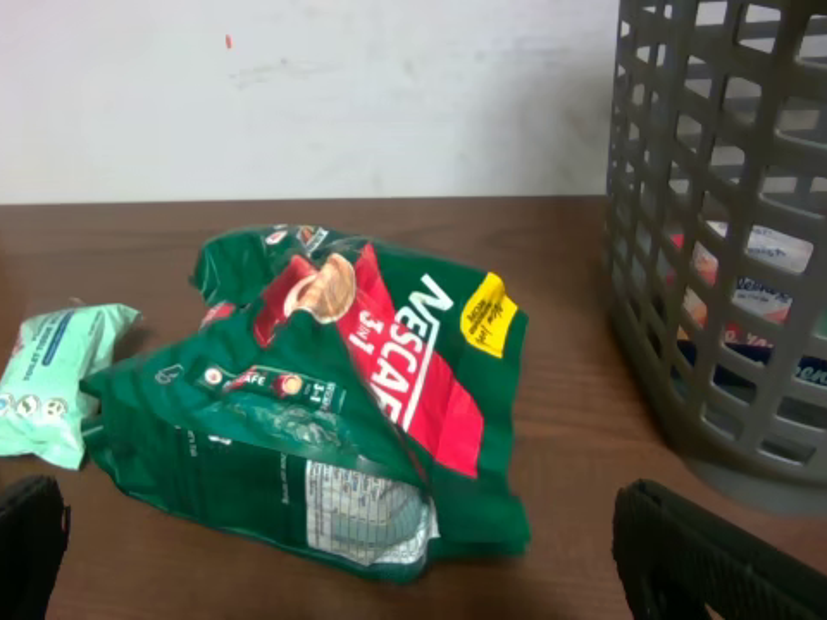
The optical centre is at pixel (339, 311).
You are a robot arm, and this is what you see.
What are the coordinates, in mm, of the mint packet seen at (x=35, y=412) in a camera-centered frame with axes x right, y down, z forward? [-179, 59, 326]
